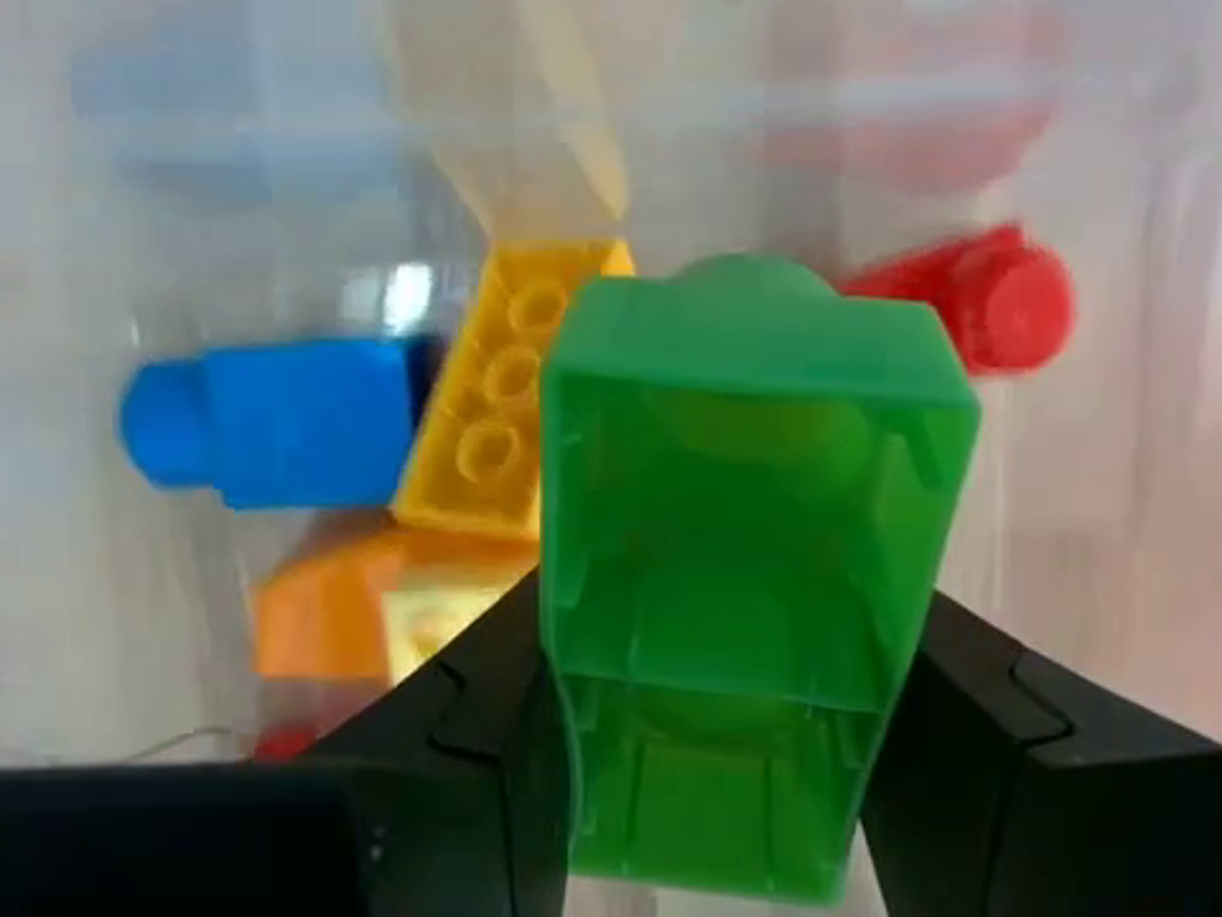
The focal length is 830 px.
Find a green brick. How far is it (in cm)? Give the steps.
Location: (744, 546)
Edges: (543, 549), (929, 599)
Size in the image = sqrt((929 - 543)^2 + (599 - 549)^2) = 389 px
True size: about 3.3 cm
Depth = focal length * true size / size in the image = 830 * 3.3 / 389 = 7.0 cm
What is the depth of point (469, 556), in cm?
15.7
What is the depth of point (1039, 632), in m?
0.226
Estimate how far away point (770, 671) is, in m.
0.073
